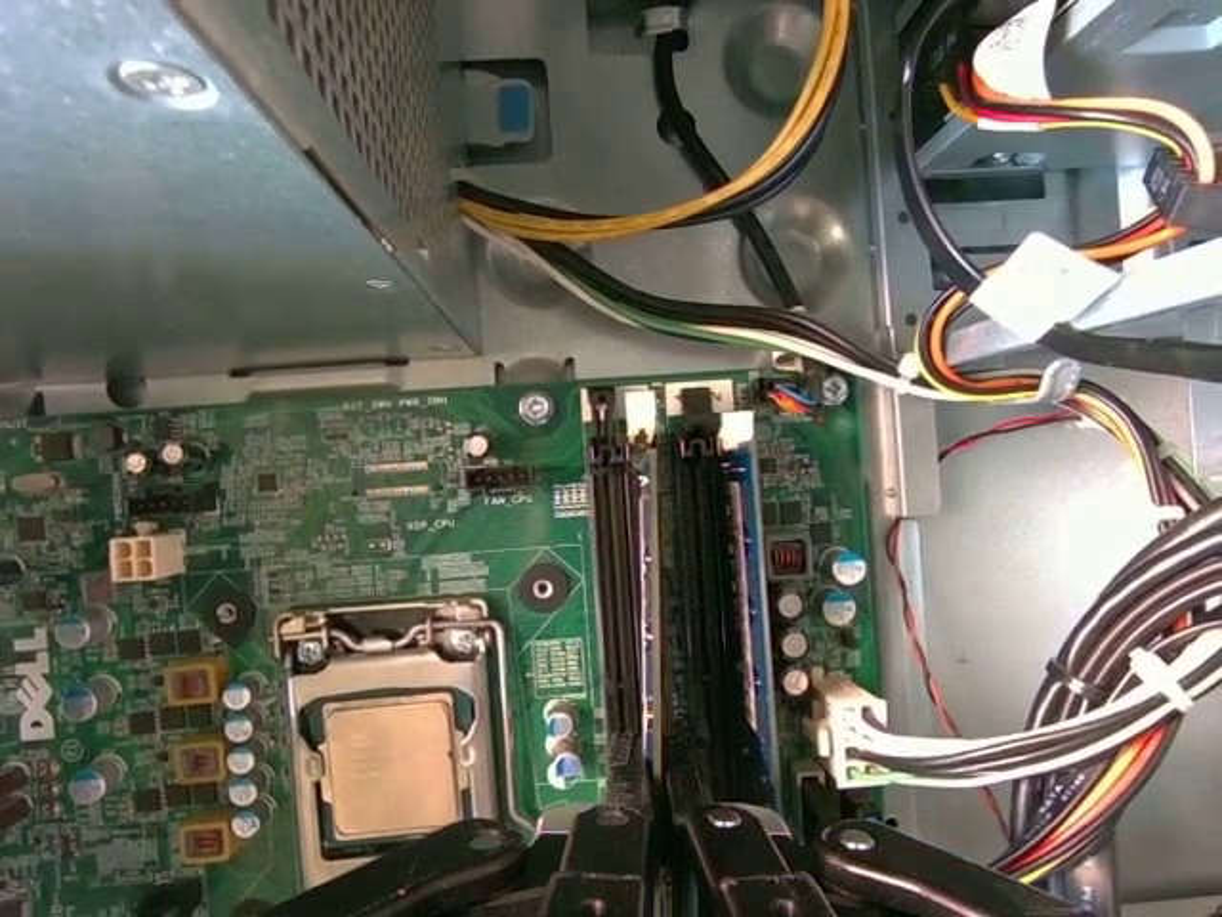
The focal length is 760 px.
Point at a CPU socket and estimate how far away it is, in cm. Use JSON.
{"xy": [382, 755], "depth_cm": 17.6}
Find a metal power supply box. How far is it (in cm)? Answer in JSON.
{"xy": [191, 193], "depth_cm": 7.4}
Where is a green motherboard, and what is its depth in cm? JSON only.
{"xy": [289, 514], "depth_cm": 18.0}
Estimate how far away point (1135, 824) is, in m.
0.213
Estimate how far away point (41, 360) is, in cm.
15.7
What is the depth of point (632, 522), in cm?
17.8
